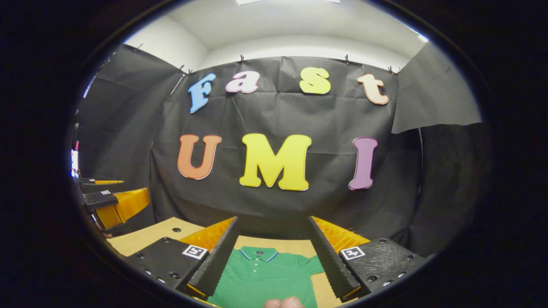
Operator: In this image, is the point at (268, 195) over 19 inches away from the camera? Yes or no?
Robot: Yes.
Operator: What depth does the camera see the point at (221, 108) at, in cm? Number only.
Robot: 77.4
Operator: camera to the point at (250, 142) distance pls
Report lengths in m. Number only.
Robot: 0.713
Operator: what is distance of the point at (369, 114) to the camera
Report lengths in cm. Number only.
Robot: 68.4
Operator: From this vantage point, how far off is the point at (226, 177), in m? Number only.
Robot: 0.686
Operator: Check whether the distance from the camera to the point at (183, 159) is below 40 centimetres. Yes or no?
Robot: No.
